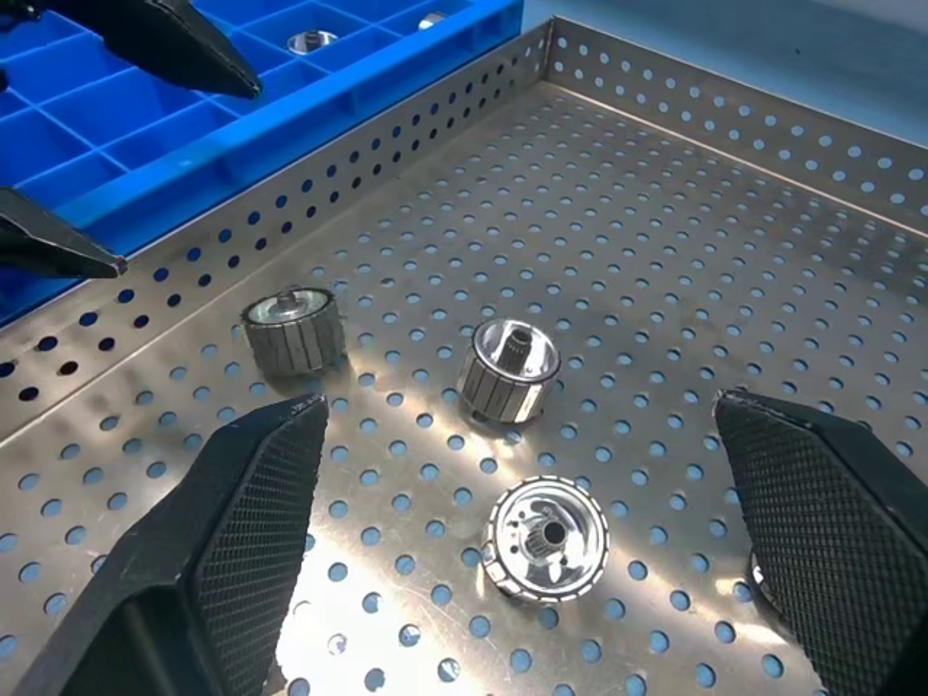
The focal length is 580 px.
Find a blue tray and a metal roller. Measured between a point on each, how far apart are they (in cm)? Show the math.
Blue tray: pixel (126, 152), depth ~ 27.7 cm
Metal roller: pixel (295, 329), depth ~ 22.6 cm
Offset in the image plane ~ 13.1 cm
Depth offset = 27.7 - 22.6 = 5.1 cm
Total distance = sqrt(offset in the image plane**2 + depth offset**2) = sqrt(13.1**2 + 5.1**2) = 14.1 cm
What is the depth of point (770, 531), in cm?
8.5
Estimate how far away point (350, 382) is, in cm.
24.7
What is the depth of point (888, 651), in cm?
6.2
